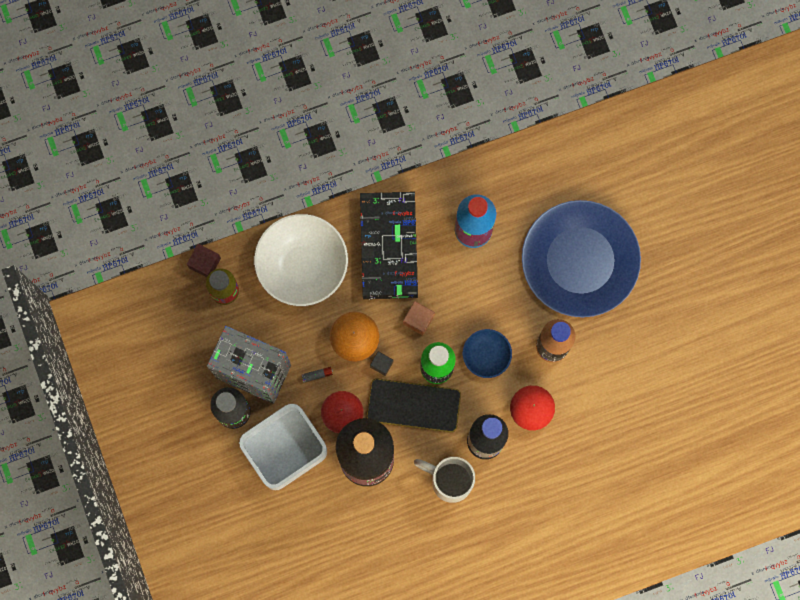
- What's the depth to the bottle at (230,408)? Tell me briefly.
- 300 cm or so.
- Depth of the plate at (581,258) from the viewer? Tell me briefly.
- Around 318 cm.
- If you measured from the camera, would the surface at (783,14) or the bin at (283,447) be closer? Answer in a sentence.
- I'd say the bin at (283,447).
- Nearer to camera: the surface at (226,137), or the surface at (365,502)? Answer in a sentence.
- The nearer one is the surface at (365,502).
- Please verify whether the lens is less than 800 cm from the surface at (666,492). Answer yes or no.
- Yes.
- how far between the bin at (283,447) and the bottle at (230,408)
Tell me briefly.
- Close to 17 cm.
